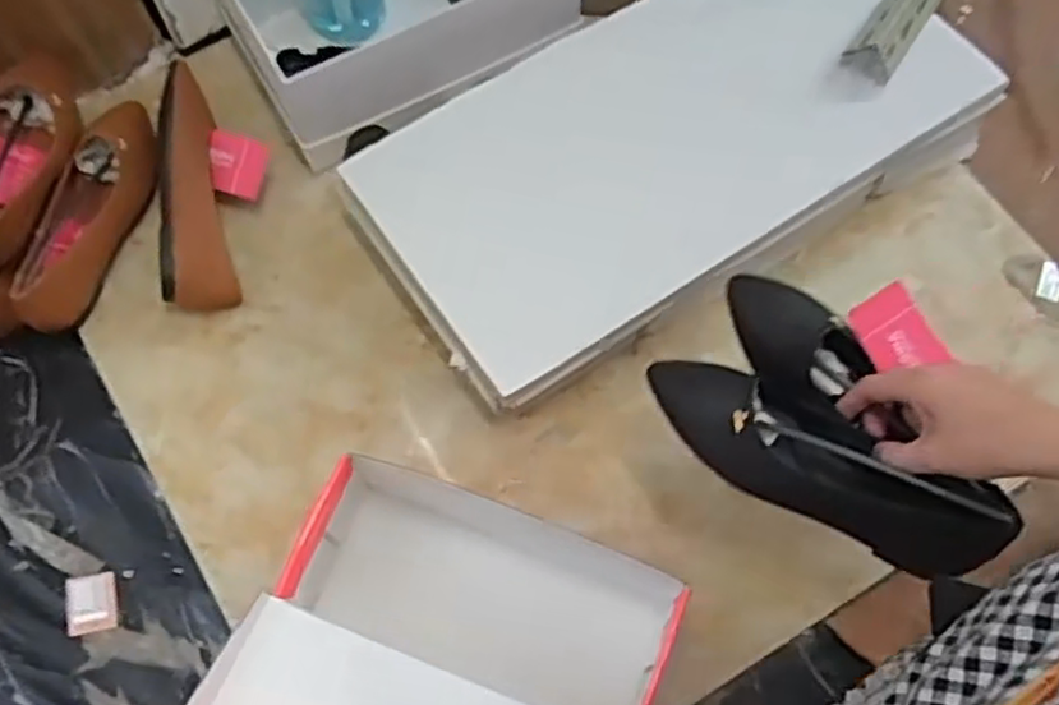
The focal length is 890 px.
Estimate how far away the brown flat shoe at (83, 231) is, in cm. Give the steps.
Edges: (144, 108), (26, 326)
Actual size across the line of sight ≈ 22.9 cm
Size in pixels = sqrt((144 - 26)^2 + (326 - 108)^2) = 248 px
Distance = focal length * actual size / size in pixels = 890 * 22.9 / 248 = 82.2 cm
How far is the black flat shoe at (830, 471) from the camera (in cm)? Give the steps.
Edges: (648, 379), (1009, 546)
Actual size across the line of sight ≈ 26.9 cm
Size in pixels = sqrt((1009 - 648)^2 + (546 - 379)^2) = 398 px
Distance = focal length * actual size / size in pixels = 890 * 26.9 / 398 = 60.2 cm
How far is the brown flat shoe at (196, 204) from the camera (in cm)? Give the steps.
Edges: (176, 59), (215, 312)
Actual size across the line of sight ≈ 23.6 cm
Size in pixels = sqrt((215 - 176)^2 + (312 - 59)^2) = 256 px
Distance = focal length * actual size / size in pixels = 890 * 23.6 / 256 = 82.0 cm
